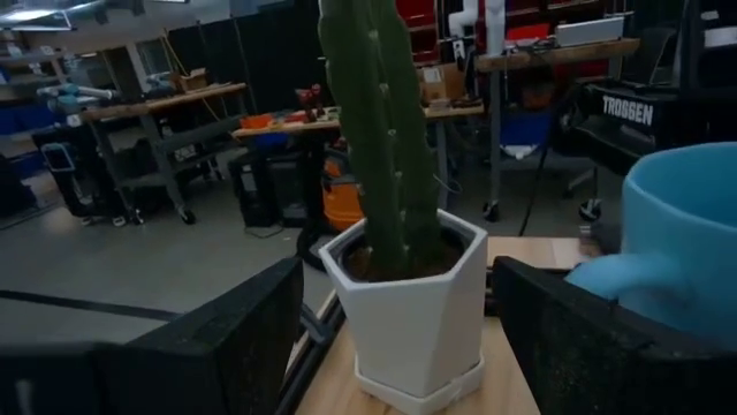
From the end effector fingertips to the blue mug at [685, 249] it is 74 millimetres.
